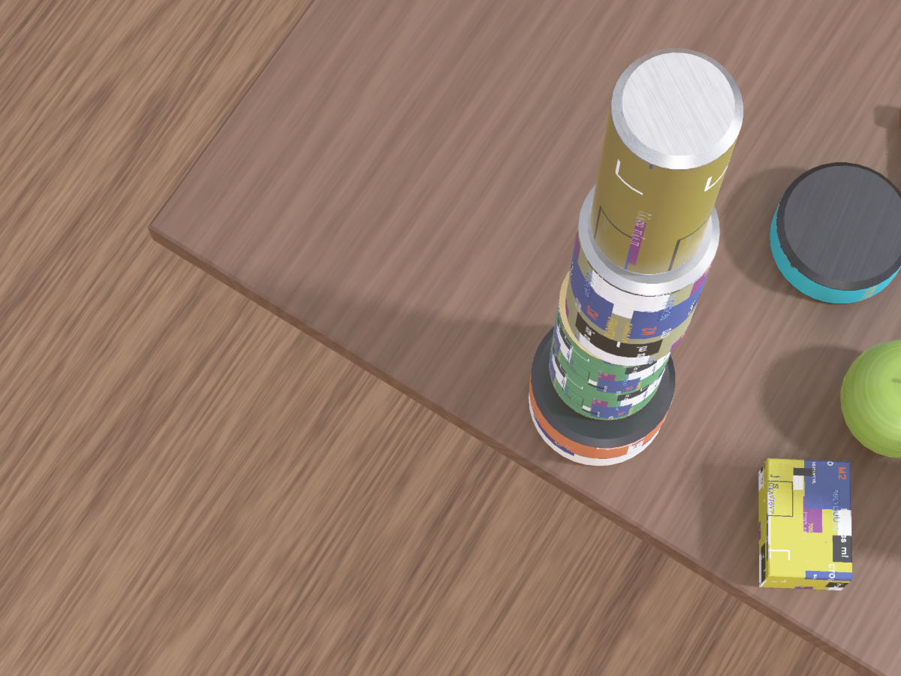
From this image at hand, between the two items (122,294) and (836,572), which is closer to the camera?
(836,572)

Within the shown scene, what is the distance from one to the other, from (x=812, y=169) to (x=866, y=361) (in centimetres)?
13.5

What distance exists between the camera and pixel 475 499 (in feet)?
6.166

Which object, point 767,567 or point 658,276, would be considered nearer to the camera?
point 658,276

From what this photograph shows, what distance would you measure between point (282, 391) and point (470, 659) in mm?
323

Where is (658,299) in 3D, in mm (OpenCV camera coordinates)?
(97, -18, 897)

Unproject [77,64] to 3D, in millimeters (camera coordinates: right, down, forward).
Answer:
(-391, -287, 2021)

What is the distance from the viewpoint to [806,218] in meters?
1.196

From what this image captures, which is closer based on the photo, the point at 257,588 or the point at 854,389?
the point at 854,389

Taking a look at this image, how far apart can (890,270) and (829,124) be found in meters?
0.120

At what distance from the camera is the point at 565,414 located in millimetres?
1122

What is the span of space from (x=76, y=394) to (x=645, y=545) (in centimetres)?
57.9

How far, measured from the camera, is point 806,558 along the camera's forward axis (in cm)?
112.9

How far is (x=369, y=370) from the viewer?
1.225m

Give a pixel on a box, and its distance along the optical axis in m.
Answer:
[805,524], 1.135 m

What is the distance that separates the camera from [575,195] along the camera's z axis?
123.9 cm

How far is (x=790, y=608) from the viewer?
3.800ft

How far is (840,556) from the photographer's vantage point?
113.0cm
